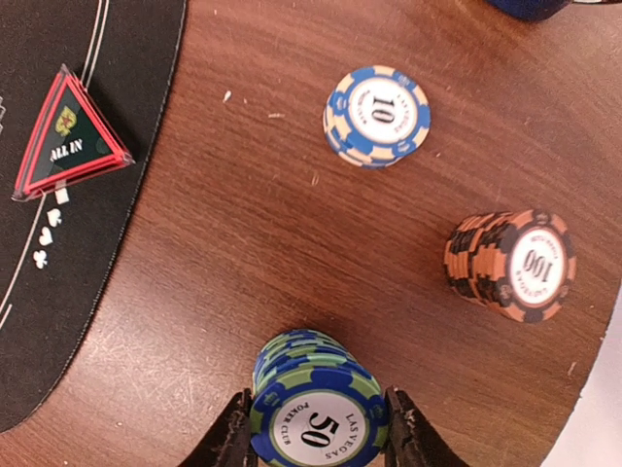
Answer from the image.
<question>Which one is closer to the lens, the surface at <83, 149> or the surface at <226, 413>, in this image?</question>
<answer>the surface at <226, 413></answer>
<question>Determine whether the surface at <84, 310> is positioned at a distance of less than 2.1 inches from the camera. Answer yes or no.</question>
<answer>no</answer>
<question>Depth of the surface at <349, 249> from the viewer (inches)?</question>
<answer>5.2 inches</answer>
